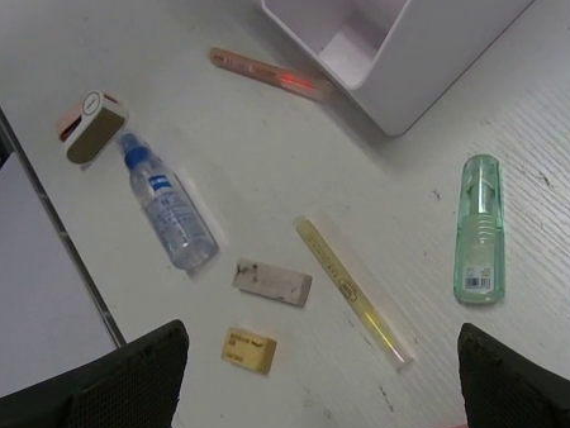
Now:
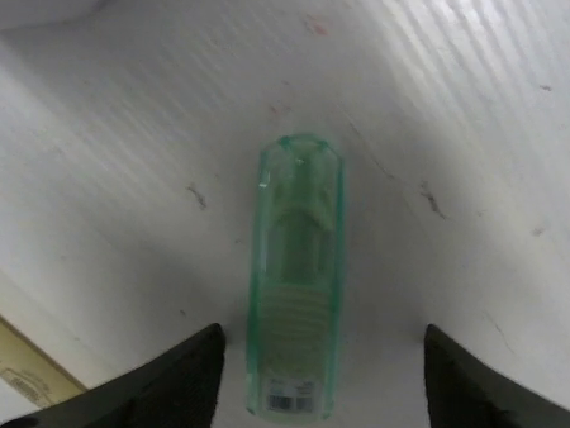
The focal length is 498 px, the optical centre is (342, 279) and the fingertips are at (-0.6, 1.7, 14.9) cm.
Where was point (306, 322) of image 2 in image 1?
[485, 234]
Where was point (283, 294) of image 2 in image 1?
[473, 220]
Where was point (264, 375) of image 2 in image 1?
[463, 266]
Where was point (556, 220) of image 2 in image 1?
out of view
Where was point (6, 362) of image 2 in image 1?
[342, 276]
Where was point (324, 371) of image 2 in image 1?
[496, 263]
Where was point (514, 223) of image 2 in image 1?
out of view
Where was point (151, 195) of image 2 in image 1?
[417, 198]
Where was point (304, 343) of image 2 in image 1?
[485, 244]
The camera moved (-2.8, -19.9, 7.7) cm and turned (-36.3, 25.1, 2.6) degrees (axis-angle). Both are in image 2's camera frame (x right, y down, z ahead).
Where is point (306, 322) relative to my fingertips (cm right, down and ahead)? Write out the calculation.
Match in image 1: (485, 234)
Lens distortion: small
With the camera's turn undone = (485, 234) rotated by (36.3, -25.1, -2.6) degrees = (252, -162)
Disparity in y = -162 - 322 = -484 px
Pixels from centre = -162 - 279 = -441 px
Depth = (focal length * move down - pixels from centre * move ahead) / disparity = (498 * (-19.9) - (-441) * 7.7) / (-484) = (-9910.2 - (-3395.7)) / (-484) = -6514.5 / (-484) = 13.5 cm
Right of the camera = (x - centre x) * depth / focal length = (306 - 342) * 13.5 / 498 = -1.0 cm
Down from the camera = (y - centre y) * depth / focal length = (322 - 279) * 13.5 / 498 = 1.2 cm
From the fingertips = (right, down, depth) - fingertips = (-1.0, 1.2, 13.5) - (-0.6, 1.7, 14.9) = (-0.4, -0.5, -1.4) cm
Would closing now pinch that exact spot? maybe
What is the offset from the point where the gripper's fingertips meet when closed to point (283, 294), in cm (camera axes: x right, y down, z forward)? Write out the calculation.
Match in image 1: (473, 220)
Lens distortion: small
With the camera's turn undone = (473, 220) rotated by (36.3, -25.1, -2.6) degrees = (236, -189)
Disparity in y = -189 - 294 = -483 px
Pixels from centre = -189 - 279 = -468 px
Depth = (focal length * move down - pixels from centre * move ahead) / disparity = (498 * (-19.9) - (-468) * 7.7) / (-483) = (-9910.2 - (-3603.6)) / (-483) = -6306.6 / (-483) = 13.1 cm
Right of the camera = (x - centre x) * depth / focal length = (283 - 342) * 13.1 / 498 = -1.6 cm
Down from the camera = (y - centre y) * depth / focal length = (294 - 279) * 13.1 / 498 = 0.4 cm
From the fingertips = (right, down, depth) - fingertips = (-1.6, 0.4, 13.1) - (-0.6, 1.7, 14.9) = (-1.0, -1.3, -1.8) cm
Would closing now pinch that exact spot? no
